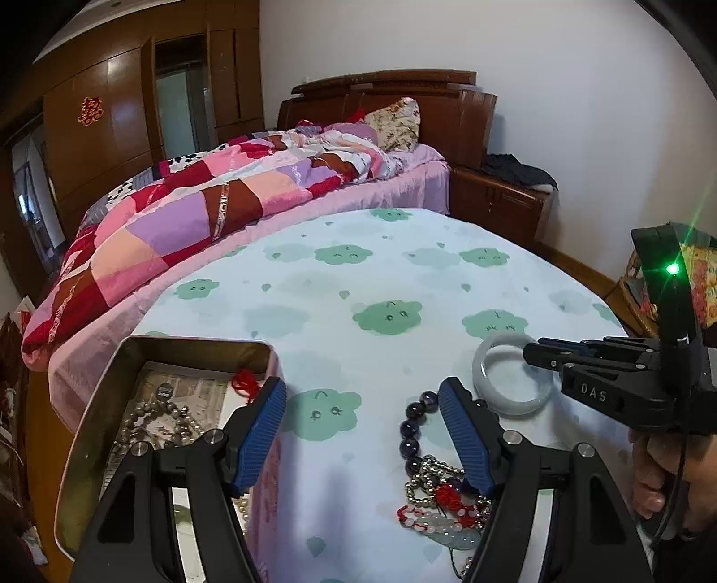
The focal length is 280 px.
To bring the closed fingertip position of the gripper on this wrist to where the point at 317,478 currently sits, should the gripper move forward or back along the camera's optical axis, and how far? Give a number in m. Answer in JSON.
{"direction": "forward", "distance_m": 0.022}

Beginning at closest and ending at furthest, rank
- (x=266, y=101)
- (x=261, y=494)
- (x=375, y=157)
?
(x=261, y=494) → (x=375, y=157) → (x=266, y=101)

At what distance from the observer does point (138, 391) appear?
0.18 metres

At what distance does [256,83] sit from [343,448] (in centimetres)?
371.6

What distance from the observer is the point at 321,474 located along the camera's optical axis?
0.15 metres

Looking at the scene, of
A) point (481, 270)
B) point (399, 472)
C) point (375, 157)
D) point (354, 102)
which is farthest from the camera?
point (354, 102)

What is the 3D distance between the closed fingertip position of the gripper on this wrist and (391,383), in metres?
0.09

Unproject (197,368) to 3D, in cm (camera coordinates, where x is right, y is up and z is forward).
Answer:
(-14.2, -5.1, 20.5)

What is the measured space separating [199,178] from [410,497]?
1115 millimetres

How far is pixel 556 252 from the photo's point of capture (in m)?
1.39

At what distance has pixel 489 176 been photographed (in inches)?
47.76

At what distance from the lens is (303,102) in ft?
6.33

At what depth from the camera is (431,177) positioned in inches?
47.76

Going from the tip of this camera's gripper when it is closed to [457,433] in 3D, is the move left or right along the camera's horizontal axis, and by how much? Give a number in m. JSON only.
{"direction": "right", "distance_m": 0.035}

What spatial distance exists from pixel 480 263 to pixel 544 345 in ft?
0.54

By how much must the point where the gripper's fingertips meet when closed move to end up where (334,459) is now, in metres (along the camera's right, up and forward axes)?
(-0.017, -0.065, 0.033)

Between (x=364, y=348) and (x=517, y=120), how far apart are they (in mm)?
1687

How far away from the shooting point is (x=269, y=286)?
300mm

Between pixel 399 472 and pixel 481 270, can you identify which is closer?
pixel 399 472

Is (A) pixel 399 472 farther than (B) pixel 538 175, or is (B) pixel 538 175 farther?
(B) pixel 538 175

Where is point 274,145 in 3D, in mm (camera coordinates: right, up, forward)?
(-431, 815, 1153)

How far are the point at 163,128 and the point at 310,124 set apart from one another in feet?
7.68

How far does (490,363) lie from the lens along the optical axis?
0.22 meters

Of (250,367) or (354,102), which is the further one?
(354,102)

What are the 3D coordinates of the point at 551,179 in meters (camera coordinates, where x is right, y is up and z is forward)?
(1.033, 0.704, 1.115)

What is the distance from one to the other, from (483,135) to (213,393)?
1.60m

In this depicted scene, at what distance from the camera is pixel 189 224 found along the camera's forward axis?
639mm
